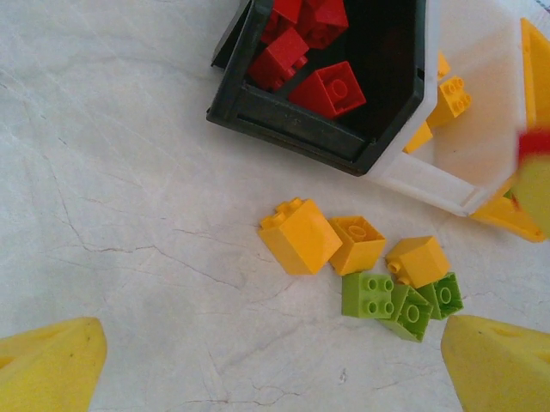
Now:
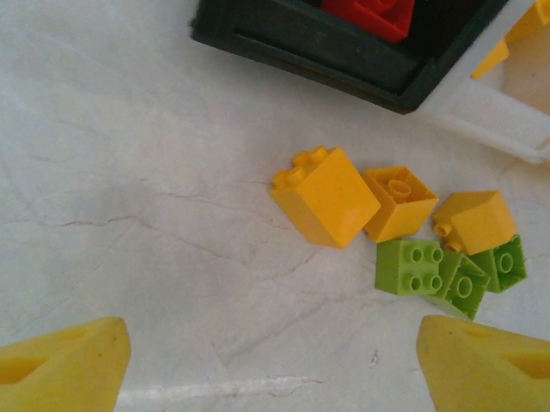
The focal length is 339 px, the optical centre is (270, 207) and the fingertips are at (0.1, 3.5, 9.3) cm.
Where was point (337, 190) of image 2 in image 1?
[309, 229]
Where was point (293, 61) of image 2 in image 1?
[278, 137]
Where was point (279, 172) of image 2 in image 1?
[265, 216]
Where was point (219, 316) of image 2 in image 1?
[216, 331]
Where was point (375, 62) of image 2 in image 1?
[335, 139]
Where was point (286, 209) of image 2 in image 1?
[270, 245]
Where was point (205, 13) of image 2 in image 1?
[219, 103]
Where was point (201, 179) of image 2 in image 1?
[206, 220]
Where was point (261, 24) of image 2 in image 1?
[256, 112]
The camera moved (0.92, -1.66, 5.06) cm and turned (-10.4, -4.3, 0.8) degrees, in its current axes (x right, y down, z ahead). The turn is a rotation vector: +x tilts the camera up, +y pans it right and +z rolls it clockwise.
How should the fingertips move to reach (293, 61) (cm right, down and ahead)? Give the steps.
Same point in image 1: (278, 137)
Lens distortion: small
Corrected for the turn = (278, 137) rotated by (10.4, 4.3, -0.8) degrees = (303, 69)
Disparity in x = 303 - 293 = 10 px
Pixels from centre = 303 - 270 = 33 px
Depth = (focal length * move right - pixels from centre * move ahead) / disparity = (339 * 0.92 - 33 * 5.06) / 10 = (311.88 - 166.98) / 10 = 144.9 / 10 = 14.5 cm
Right of the camera = (x - centre x) * depth / focal length = (293 - 270) * 14.5 / 339 = 1.0 cm
Down from the camera = (y - centre y) * depth / focal length = (61 - 207) * 14.5 / 339 = -6.2 cm
Offset = (right, down, depth) - fingertips = (1.0, -6.2, 14.5) - (0.1, 3.5, 9.3) = (0.9, -9.7, 5.2) cm
Between the fingers? no
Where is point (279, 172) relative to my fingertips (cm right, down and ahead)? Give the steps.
Same point in image 1: (265, 216)
Lens distortion: small
Corrected for the turn = (265, 216) rotated by (10.4, 4.3, -0.8) degrees = (290, 154)
Disparity in y = 154 - 172 = -18 px
Pixels from centre = 154 - 207 = -53 px
Depth = (focal length * move down - pixels from centre * move ahead) / disparity = (339 * (-1.66) - (-53) * 5.06) / (-18) = (-562.74 - (-268.18)) / (-18) = -294.56 / (-18) = 16.4 cm
Right of the camera = (x - centre x) * depth / focal length = (279 - 270) * 16.4 / 339 = 0.4 cm
Down from the camera = (y - centre y) * depth / focal length = (172 - 207) * 16.4 / 339 = -1.7 cm
Offset = (right, down, depth) - fingertips = (0.4, -1.7, 16.4) - (0.1, 3.5, 9.3) = (0.3, -5.2, 7.1) cm
Between the fingers? no
